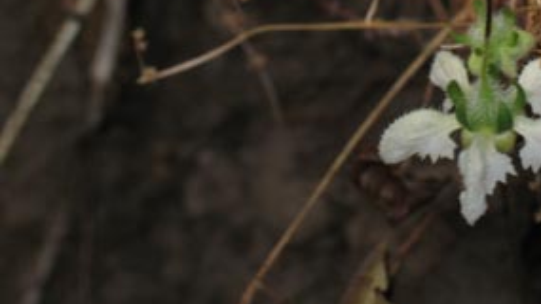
### Give an estimate of the distance between the surface at column 335, row 215 and the dry stick @ column 310, row 204. (Unit: millimetres) Answer in JSON.
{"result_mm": 70}

### Give an estimate of the distance between the surface at column 219, row 137 and the white petal @ column 481, row 175. (Unit: millimetres) Answer in JSON.
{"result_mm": 138}

### Give an estimate of the distance between the surface at column 190, row 160 and the surface at column 477, row 114. (Unit: millimetres) Answer in JSON.
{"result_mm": 142}

### Does the dry stick @ column 310, row 204 appear deeper in the image than the white petal @ column 481, row 175? Answer in JSON.
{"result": true}

### Of the two, the surface at column 477, row 114 and the surface at column 190, row 160, which is closest to the camera? Answer in JSON.
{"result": "surface at column 477, row 114"}

### distance from camera to the surface at column 219, row 137, in millimetres? Answer in JSON.
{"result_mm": 356}

